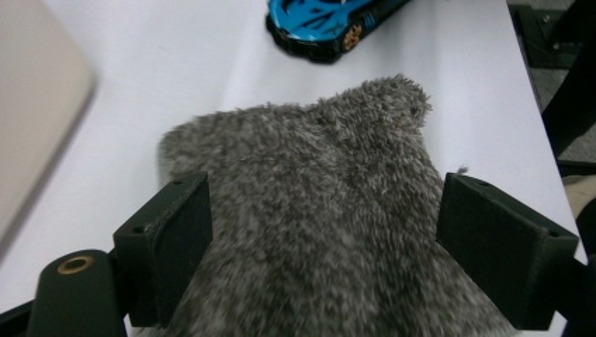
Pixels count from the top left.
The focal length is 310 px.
Please verify whether the lens is less than 0.09 meters from the towel near (316, 183). Answer yes or no.
Answer:
no
Of the spot at (397, 281) and the spot at (297, 111), which sits deeper in the scene?
Answer:
the spot at (297, 111)
Please report the distance between the lens and the spot at (488, 114). [metres]
Answer:
about 0.180 meters
Estimate the camera's range to the spot at (387, 101). [metres]
Answer:
about 0.136 meters
What's the depth of the spot at (442, 90) in this frame in metres?
Answer:
about 0.189 meters
